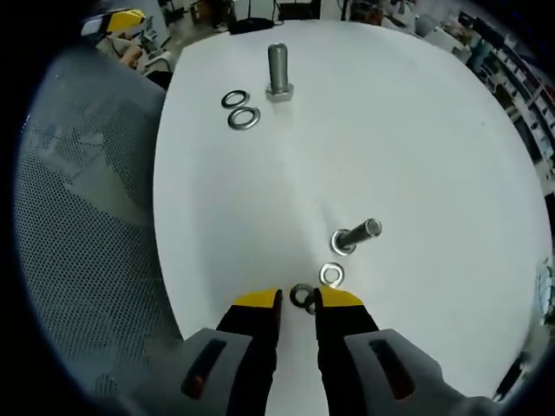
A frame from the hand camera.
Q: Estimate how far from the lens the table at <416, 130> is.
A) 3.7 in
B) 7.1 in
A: B
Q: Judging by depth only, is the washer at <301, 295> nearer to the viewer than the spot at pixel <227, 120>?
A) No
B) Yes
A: B
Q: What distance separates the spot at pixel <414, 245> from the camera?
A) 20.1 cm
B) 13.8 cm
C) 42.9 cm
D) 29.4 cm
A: B
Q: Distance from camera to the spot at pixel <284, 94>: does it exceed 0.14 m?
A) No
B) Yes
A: B
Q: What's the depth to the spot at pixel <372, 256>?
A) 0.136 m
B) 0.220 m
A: A
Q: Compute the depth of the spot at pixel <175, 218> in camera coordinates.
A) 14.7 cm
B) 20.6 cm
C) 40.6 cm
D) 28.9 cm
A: A
